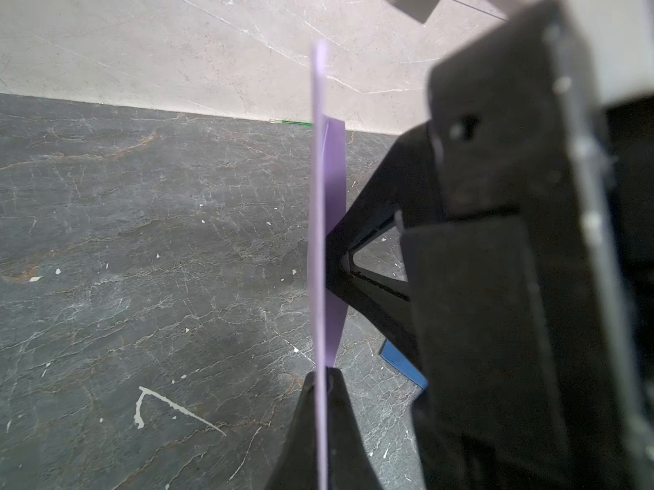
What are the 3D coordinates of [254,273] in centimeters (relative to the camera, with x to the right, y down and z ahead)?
(-7.5, 2.7, 28.3)

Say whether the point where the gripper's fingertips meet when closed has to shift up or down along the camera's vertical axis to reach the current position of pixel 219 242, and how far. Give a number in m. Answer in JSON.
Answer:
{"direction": "up", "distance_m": 0.050}

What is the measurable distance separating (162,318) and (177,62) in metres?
0.363

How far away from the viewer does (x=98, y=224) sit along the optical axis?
10.45 inches

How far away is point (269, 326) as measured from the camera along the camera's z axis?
0.254 m

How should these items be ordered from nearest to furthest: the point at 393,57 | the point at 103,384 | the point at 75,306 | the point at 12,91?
the point at 103,384
the point at 75,306
the point at 12,91
the point at 393,57

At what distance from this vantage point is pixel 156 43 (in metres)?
0.373

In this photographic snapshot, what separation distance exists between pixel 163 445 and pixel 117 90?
0.446 m

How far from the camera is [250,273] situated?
0.923ft

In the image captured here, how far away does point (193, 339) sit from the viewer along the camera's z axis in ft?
0.750

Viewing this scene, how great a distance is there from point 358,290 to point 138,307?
0.698 ft

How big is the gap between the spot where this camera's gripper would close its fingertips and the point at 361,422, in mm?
160

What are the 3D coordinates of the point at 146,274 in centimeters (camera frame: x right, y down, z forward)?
(-16.5, 2.5, 24.9)

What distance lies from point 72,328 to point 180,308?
7.3 cm

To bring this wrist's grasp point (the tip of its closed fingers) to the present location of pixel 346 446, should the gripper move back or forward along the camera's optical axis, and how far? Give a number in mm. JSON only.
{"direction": "back", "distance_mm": 30}

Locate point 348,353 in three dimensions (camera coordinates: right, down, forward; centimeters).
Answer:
(1.9, 9.3, 25.9)

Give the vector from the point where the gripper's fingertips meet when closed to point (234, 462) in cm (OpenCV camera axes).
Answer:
(-6.1, 9.1, 9.3)

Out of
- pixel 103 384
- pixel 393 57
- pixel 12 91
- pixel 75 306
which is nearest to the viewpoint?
pixel 103 384

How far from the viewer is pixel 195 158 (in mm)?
362

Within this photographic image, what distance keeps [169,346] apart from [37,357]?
8.2 centimetres

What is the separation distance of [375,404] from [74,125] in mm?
457

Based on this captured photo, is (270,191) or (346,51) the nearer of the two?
(270,191)

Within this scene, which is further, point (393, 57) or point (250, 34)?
point (393, 57)

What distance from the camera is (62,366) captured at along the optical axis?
194mm

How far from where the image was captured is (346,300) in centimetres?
11.2

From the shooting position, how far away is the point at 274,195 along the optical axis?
36.2 centimetres
